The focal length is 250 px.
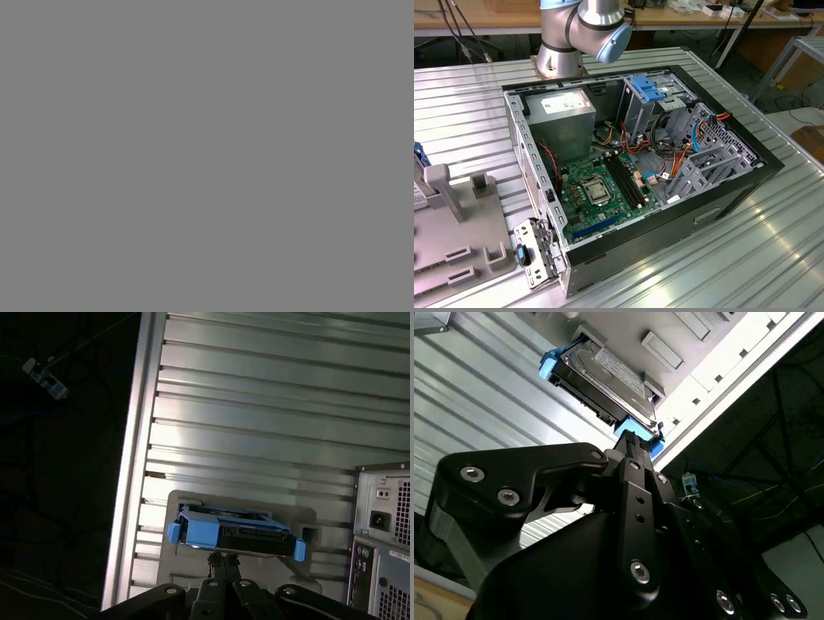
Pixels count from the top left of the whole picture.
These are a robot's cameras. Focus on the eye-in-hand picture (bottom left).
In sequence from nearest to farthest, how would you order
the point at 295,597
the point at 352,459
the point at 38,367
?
the point at 295,597, the point at 352,459, the point at 38,367

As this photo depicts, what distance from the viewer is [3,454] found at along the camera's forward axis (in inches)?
45.16

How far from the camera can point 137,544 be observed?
36.6 cm

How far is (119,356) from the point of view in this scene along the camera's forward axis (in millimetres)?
1191

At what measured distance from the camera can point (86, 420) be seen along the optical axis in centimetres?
117.5

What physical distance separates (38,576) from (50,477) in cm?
46.7

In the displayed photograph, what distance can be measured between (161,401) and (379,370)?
335 mm

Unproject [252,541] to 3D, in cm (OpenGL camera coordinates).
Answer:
(4.1, -6.2, -21.7)

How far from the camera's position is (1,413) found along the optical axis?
3.768 feet

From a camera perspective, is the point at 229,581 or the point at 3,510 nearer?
the point at 229,581

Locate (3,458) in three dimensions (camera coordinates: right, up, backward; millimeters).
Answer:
(-922, 51, -1147)

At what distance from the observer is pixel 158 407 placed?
1.224ft

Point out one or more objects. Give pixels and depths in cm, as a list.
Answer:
- disk [234,533]: 21.7 cm
- pale grey holder [183,500]: 33.3 cm

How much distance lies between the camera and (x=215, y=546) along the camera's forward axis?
0.210 meters

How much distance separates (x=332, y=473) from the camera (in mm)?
377

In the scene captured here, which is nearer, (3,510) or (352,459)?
(352,459)

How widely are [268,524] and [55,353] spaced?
133.7 centimetres

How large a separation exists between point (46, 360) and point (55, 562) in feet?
3.095
